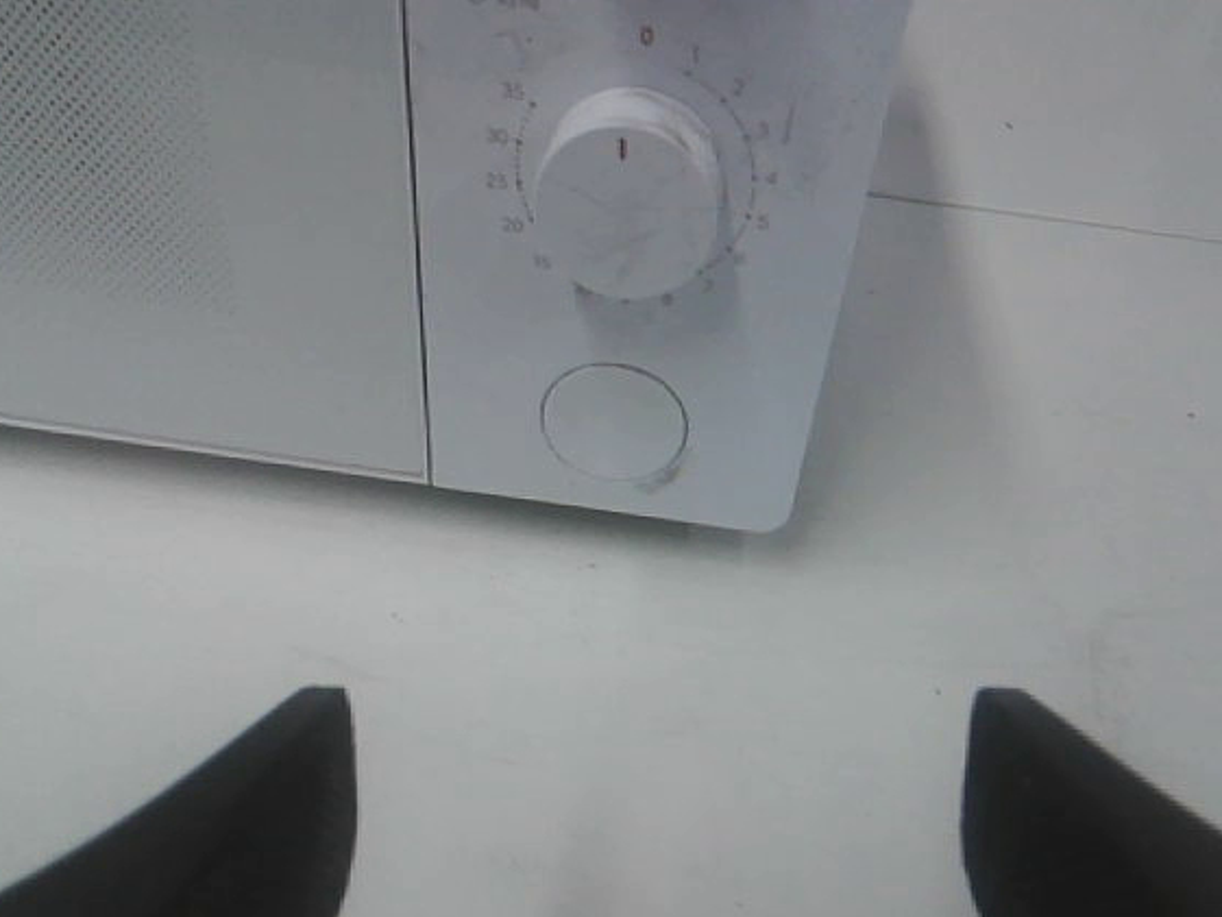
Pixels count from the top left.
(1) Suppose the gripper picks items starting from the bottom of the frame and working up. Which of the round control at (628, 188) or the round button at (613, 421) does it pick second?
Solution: The round control
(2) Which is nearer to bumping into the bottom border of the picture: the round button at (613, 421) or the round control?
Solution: The round button
